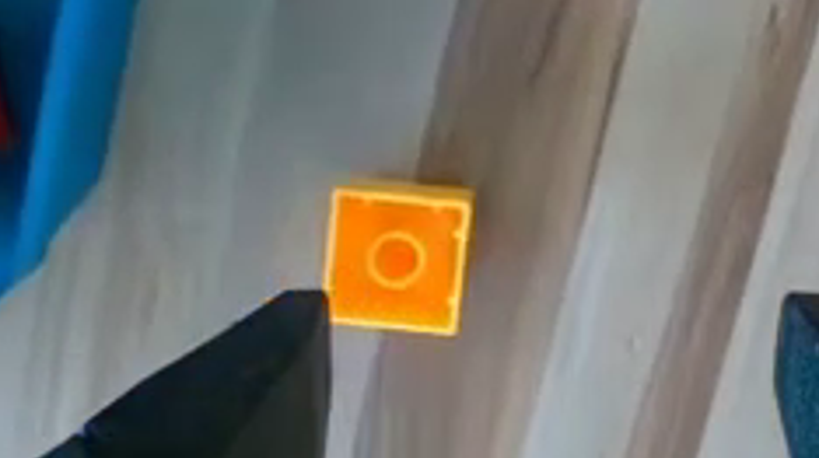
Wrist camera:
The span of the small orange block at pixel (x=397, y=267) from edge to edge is 3.2cm.
